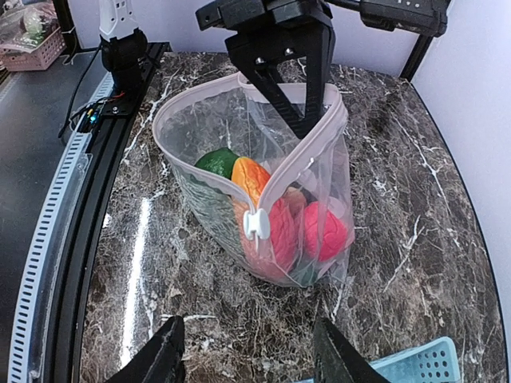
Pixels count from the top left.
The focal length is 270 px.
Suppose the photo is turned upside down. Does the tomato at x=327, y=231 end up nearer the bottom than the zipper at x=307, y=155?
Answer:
no
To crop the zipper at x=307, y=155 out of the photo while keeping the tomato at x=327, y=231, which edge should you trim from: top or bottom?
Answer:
top
